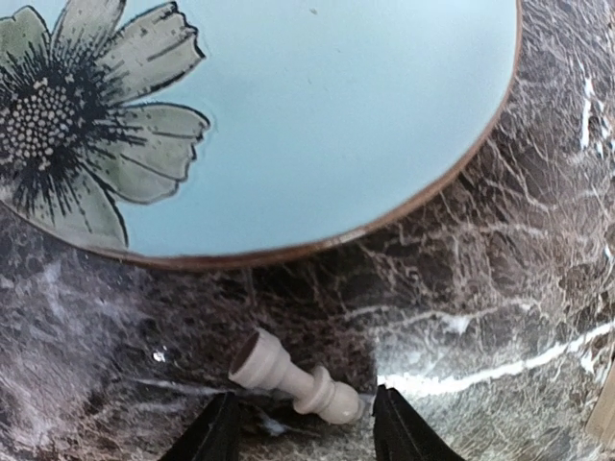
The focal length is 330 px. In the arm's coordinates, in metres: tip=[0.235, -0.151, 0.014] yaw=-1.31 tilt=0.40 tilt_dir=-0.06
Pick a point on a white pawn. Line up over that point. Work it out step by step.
White pawn: pixel (261, 365)
Where the gripper would land: (307, 406)
Error right in the image ≈ -0.013 m
Error up in the image ≈ 0.018 m
Image right, in the arm's axes = (cos(yaw), sin(yaw)) = (cos(-1.31), sin(-1.31)) = (0.258, -0.966)
Image up, in the arm's axes = (-sin(yaw), cos(yaw)) = (0.966, 0.258)
Move = error right · image right + error up · image up = -0.013 · (0.258, -0.966) + 0.018 · (0.966, 0.258) = (0.014, 0.017) m
New position = tip + move = (0.235, -0.151) + (0.014, 0.017) = (0.249, -0.134) m
Distance to move = √(0.014² + 0.017²) = 0.022 m
Already lined up (within 0.02 m)? 0.022 ≥ 0.02, so no
